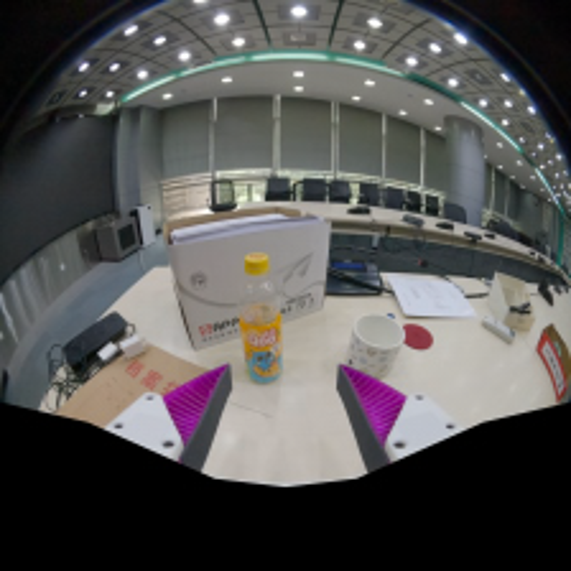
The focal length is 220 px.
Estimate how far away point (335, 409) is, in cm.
30.0
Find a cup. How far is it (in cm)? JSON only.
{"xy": [373, 353], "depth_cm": 32.0}
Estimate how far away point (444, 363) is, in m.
0.356
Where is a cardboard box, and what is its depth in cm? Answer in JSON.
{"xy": [210, 274], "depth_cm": 35.6}
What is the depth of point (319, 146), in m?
4.402
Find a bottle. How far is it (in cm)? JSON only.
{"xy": [261, 317], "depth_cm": 28.5}
